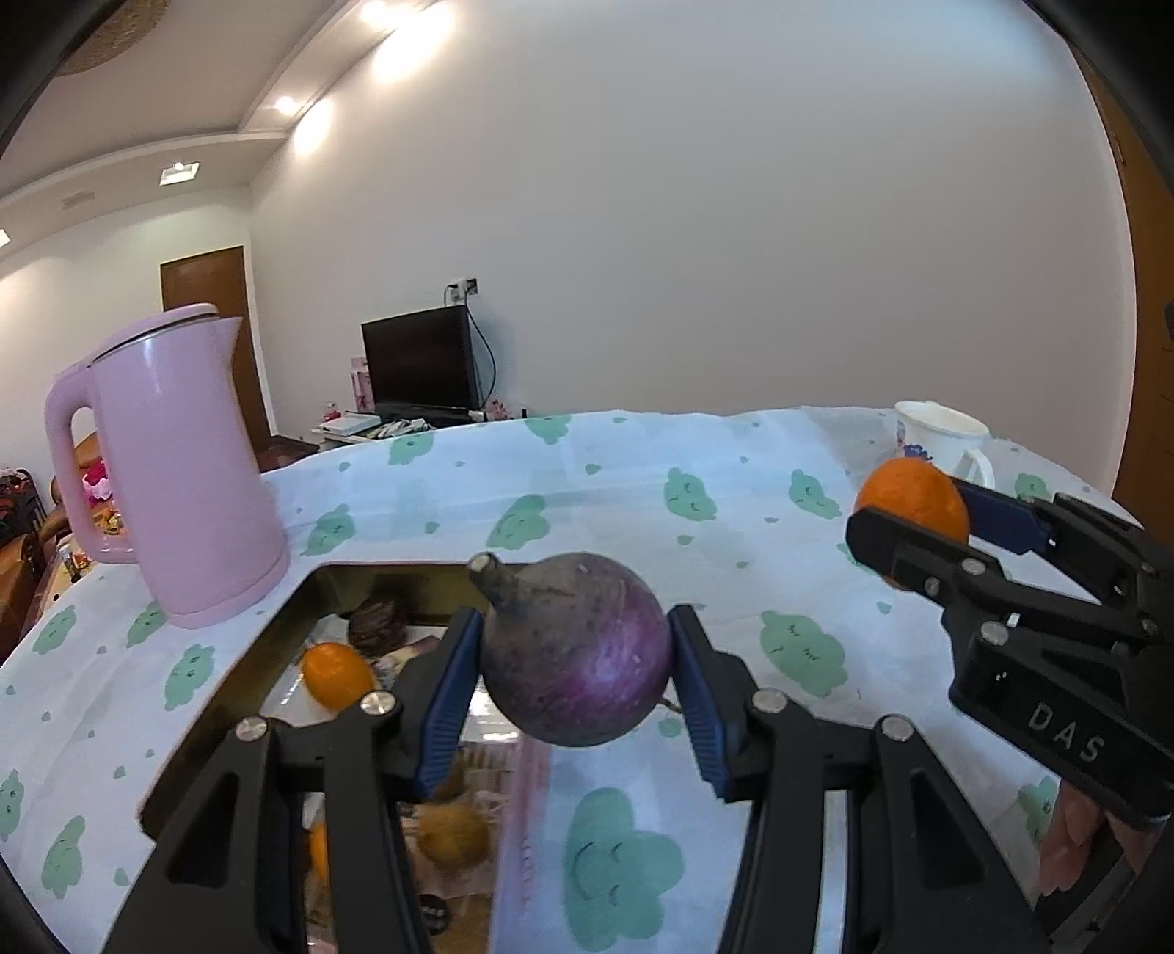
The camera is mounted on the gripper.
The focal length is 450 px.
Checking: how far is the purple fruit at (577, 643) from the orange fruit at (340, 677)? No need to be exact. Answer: 153 mm
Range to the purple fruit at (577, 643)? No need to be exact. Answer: 91 mm
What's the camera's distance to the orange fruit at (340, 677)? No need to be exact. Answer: 180 mm
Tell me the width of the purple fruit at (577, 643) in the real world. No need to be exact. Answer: 45 mm
